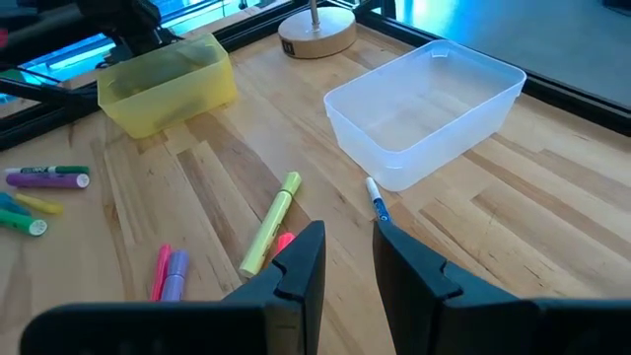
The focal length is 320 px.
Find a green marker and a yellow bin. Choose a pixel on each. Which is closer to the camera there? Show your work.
Green marker: pixel (263, 238), depth ≈ 30.2 cm
Yellow bin: pixel (170, 84), depth ≈ 43.6 cm
Comparison: 30.2 < 43.6
Closer: green marker
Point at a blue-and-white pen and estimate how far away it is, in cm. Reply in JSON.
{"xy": [373, 190], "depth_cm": 32.9}
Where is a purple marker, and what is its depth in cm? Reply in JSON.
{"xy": [178, 260], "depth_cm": 30.0}
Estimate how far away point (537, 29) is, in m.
2.24
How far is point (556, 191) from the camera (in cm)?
30.4
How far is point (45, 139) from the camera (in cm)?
50.9
